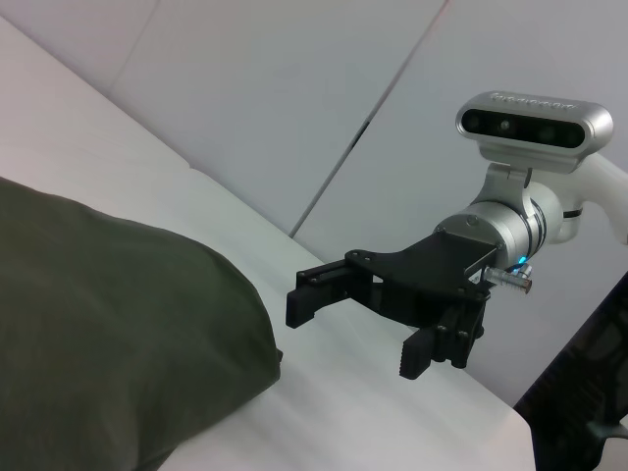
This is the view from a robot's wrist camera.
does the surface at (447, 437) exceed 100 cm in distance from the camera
no
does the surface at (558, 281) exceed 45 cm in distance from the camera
yes
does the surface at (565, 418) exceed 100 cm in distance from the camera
yes
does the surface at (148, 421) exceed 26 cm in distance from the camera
yes
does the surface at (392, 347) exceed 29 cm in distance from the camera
yes
